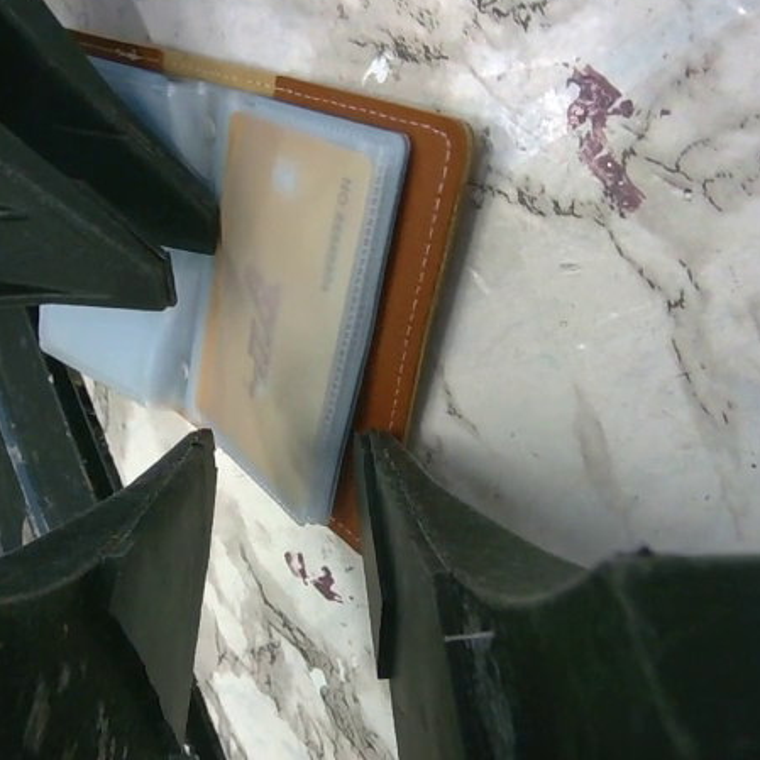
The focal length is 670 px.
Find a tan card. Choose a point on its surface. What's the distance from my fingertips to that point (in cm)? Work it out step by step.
Where the fingertips would meet: at (289, 445), depth ≈ 14.9 cm
Tan card: at (297, 188), depth ≈ 14.9 cm
Forward = object depth - fingertip depth = 14.9 - 14.9 = 0.0 cm
Right of the fingertips ≈ 0.2 cm
Down from the fingertips ≈ -5.7 cm
Straight-line distance = √(forward² + right² + down²) = √(0.0² + 0.2² + (-5.7)²) = 5.7 cm
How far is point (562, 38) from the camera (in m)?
0.112
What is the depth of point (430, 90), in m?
0.131
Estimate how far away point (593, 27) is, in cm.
10.8
